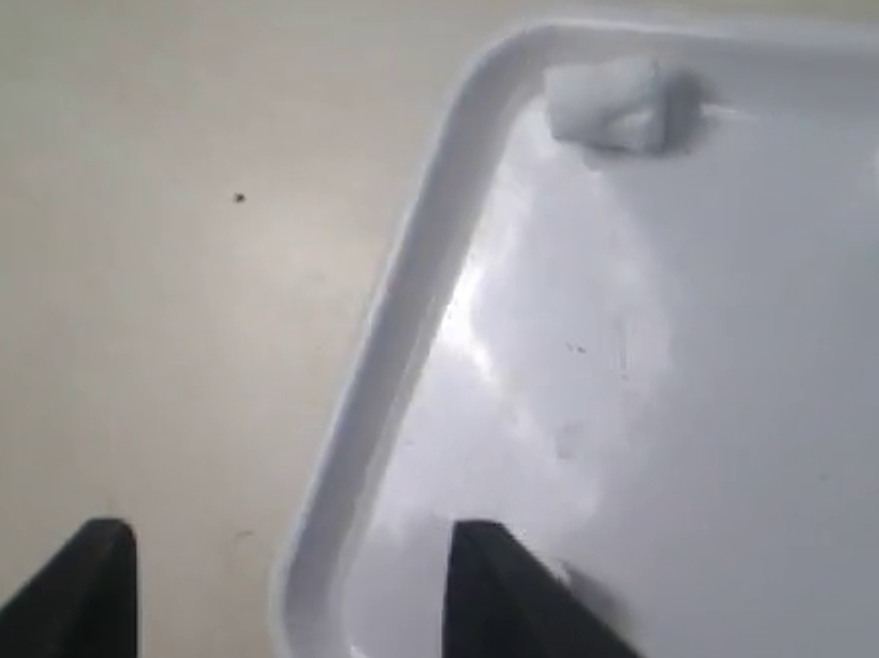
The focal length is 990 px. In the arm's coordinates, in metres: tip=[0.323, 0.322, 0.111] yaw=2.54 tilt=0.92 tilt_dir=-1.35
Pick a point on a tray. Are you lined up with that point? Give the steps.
Tray: at (665, 364)
Going straight down, the gripper lands at: (697, 578)
Error right in the image ≈ -0.004 m
Error up in the image ≈ 0.047 m
Image right, in the arm's axes = (cos(yaw), sin(yaw)) = (cos(2.54), sin(2.54)) = (-0.824, 0.566)
Image up, in the arm's axes = (-sin(yaw), cos(yaw)) = (-0.566, -0.824)
Move = error right × image right + error up × image up = -0.004 × (-0.824, 0.566) + 0.047 × (-0.566, -0.824) = (-0.023, -0.041) m
New position = tip + move = (0.323, 0.322) + (-0.023, -0.041) = (0.300, 0.281) m
Length of the move = √((-0.023)² + (-0.041)²) = 0.047 m
Lined up (within 0.02 m)? 0.047 ≥ 0.02, so no
